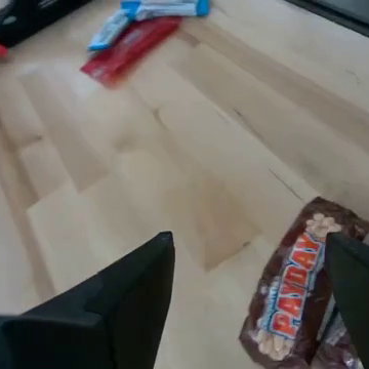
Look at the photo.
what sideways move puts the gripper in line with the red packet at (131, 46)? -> For the red packet at (131, 46): 106 mm to the left.
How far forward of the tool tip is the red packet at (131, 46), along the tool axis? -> 281 mm forward.
